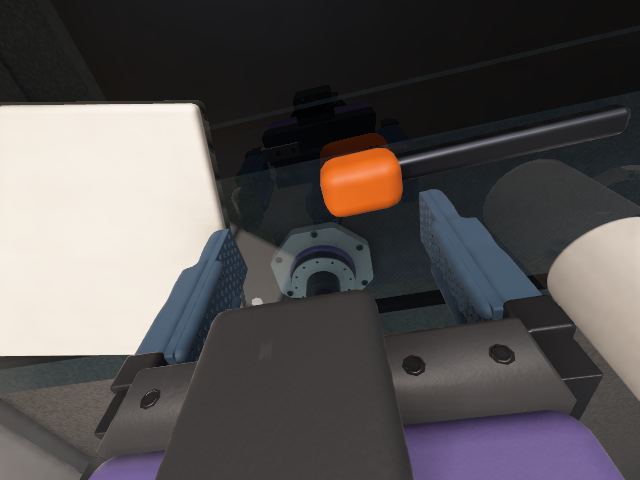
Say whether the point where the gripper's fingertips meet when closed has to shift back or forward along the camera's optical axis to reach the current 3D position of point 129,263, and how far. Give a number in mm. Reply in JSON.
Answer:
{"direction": "forward", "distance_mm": 25}

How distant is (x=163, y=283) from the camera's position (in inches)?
7.59

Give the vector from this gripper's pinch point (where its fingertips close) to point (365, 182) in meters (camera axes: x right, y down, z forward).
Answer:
(0.017, -0.022, -0.023)

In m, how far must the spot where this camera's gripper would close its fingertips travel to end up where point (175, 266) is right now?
0.097

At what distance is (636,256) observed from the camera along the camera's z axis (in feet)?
0.503

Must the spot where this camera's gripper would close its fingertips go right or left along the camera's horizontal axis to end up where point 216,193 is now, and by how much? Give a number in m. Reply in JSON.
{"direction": "left", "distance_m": 0.058}

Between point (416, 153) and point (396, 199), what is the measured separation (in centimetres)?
2.6

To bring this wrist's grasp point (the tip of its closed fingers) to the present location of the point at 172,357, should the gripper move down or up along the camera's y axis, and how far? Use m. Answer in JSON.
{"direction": "down", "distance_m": 0.040}

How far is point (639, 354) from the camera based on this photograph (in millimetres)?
138

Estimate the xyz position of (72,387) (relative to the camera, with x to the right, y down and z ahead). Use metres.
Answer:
(-1.313, 0.782, 1.613)

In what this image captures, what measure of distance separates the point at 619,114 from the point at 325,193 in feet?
0.440

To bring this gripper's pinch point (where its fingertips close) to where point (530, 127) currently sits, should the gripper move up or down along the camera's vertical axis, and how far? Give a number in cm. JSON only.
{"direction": "up", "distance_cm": 4.8}

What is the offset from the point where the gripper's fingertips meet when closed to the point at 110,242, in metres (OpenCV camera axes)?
(-0.124, 0.005, 0.017)

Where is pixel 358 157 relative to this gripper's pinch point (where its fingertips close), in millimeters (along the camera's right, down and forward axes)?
(15, -35, -17)

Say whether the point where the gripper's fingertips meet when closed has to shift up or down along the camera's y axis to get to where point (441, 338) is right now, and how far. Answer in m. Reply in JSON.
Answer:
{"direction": "down", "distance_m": 0.026}

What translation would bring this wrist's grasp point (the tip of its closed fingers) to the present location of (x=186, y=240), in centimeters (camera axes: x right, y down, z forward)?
(-8.0, 0.4, 1.6)

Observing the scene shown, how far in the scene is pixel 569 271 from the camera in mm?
179

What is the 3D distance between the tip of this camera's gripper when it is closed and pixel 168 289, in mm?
113

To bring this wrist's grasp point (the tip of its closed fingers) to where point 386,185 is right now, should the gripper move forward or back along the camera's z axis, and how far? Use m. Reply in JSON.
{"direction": "back", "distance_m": 0.022}
